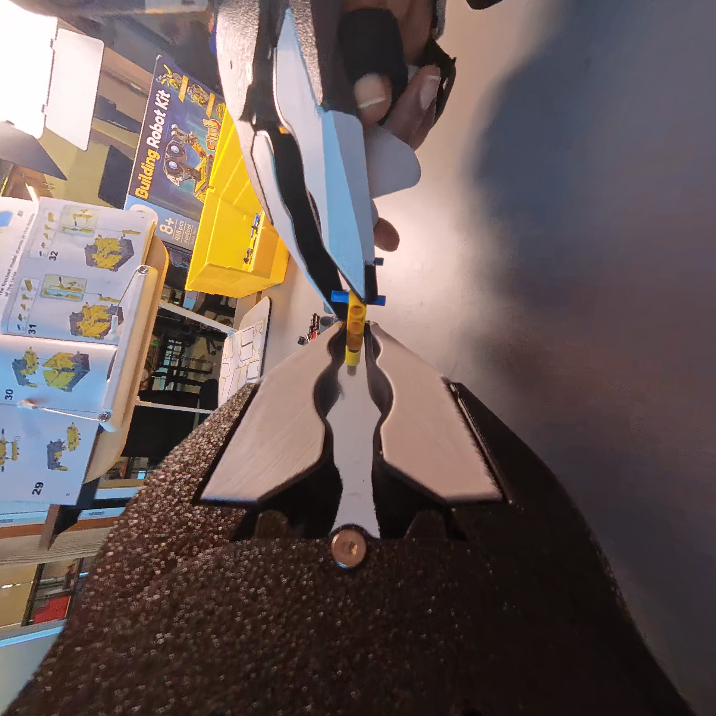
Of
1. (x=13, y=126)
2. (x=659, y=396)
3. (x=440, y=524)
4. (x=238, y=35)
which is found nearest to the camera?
(x=440, y=524)

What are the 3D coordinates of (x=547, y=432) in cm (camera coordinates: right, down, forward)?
(8.0, 3.1, 12.6)

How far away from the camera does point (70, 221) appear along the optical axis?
38.8cm

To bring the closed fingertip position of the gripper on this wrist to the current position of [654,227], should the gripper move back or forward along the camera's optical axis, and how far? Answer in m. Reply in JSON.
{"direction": "back", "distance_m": 0.042}

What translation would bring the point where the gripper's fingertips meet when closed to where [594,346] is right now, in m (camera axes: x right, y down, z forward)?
(0.094, 0.010, -0.034)

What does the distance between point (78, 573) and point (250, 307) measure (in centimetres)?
666.6

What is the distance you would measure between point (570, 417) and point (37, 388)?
504mm

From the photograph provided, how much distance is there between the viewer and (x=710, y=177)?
10.1cm

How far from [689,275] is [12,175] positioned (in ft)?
11.66

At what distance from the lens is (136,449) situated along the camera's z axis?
6.306 feet

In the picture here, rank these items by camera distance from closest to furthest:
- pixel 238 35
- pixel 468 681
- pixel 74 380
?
1. pixel 468 681
2. pixel 238 35
3. pixel 74 380

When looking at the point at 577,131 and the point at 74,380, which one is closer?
the point at 577,131

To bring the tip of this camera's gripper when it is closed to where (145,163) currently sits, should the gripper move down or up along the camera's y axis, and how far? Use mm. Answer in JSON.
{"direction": "up", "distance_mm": 343}

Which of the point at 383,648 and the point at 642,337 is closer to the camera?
the point at 383,648

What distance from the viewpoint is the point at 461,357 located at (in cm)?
16.8

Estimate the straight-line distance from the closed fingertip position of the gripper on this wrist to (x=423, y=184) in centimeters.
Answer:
14.5

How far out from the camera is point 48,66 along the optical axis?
20.19 inches

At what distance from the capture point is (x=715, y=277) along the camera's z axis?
96 mm

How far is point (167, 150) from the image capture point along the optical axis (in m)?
0.57

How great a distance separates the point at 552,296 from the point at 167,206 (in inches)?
27.20

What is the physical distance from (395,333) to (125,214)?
422 mm

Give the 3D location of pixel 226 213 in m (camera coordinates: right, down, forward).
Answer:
(-0.272, -0.299, 0.619)

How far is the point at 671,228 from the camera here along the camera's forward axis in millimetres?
107

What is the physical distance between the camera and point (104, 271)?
0.39m

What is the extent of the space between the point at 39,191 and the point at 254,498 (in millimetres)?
836

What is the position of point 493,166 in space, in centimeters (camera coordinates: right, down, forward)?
(7.9, -11.2, 17.5)

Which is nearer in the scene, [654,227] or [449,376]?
[654,227]
